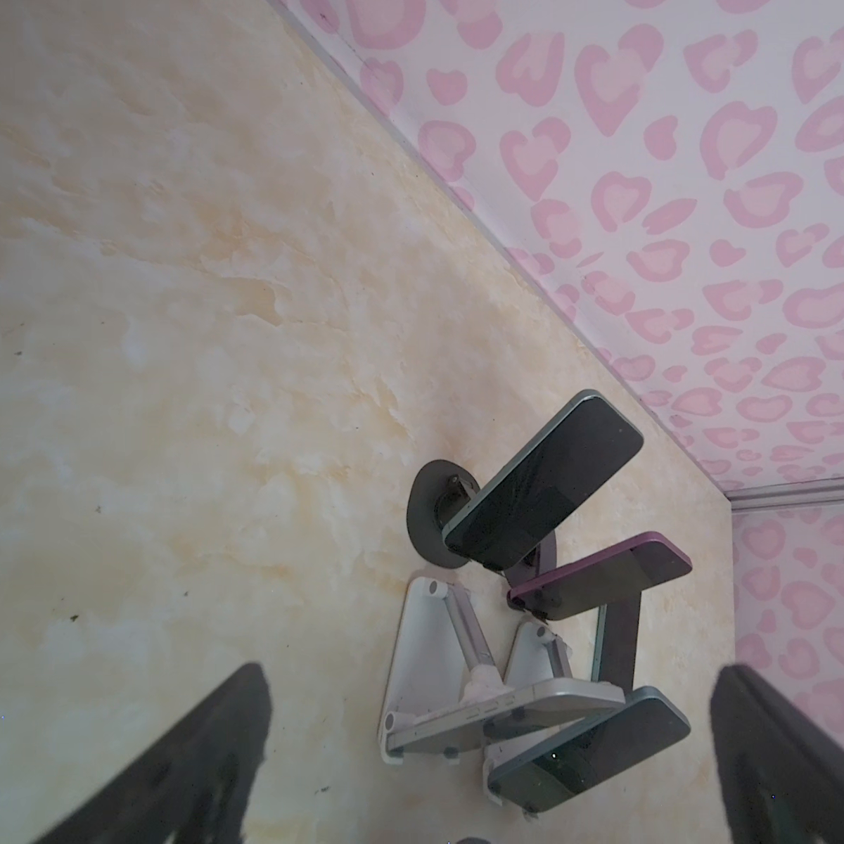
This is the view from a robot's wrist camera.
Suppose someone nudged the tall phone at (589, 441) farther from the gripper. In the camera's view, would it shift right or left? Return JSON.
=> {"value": "right"}
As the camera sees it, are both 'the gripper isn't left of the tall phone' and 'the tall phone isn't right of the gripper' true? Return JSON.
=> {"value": "no"}
